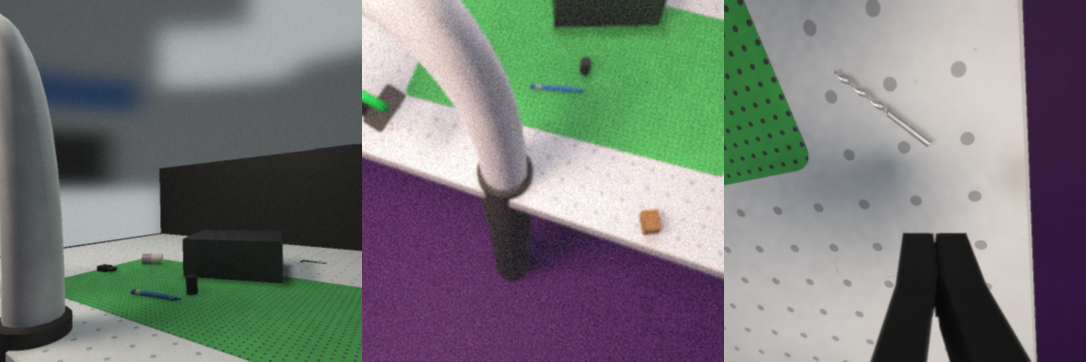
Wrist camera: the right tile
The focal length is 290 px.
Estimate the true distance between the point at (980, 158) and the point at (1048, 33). Just about 63.6 cm.
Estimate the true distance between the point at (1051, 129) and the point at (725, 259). Just about 73.1 cm.
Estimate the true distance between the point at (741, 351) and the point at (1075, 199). Just about 80.8 cm.
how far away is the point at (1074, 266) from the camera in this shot Depth: 88.3 cm.
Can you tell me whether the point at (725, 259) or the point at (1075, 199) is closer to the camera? The point at (725, 259), I think.
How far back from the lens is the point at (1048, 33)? Around 63.5 cm.
